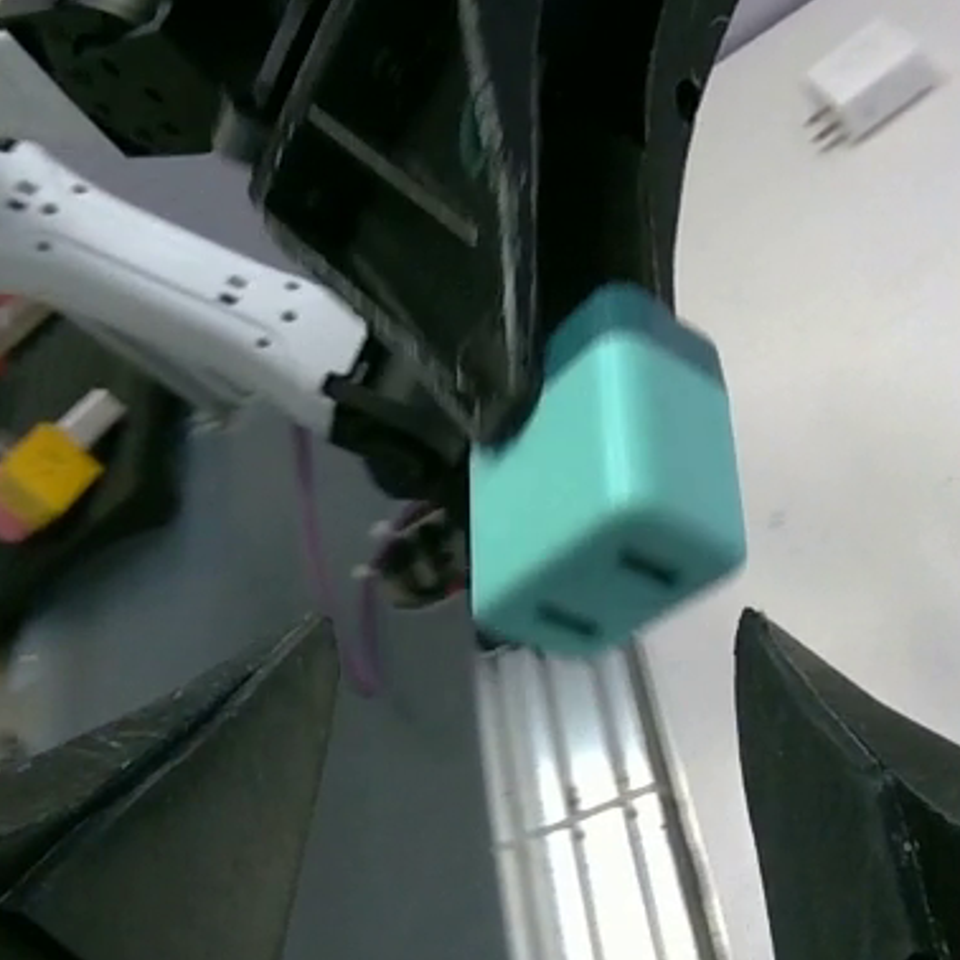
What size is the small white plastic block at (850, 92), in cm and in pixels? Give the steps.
True size ≈ 7.8 cm
Edge pixels: (811, 121), (918, 44)
Size in pixels = √((918 − 811)² + (121 − 44)²) = 132 px
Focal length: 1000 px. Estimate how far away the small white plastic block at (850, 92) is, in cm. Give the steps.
Depth = focal length × true size ÷ size in pixels = 1000 × 7.8 ÷ 132 = 59.1 cm
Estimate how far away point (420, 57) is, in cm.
18.9
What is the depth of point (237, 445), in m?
0.826
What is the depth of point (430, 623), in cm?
60.1
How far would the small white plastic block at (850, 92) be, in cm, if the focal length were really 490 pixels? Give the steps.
Depth = focal length × true size ÷ size in pixels = 490 × 7.8 ÷ 132 = 29.0 cm
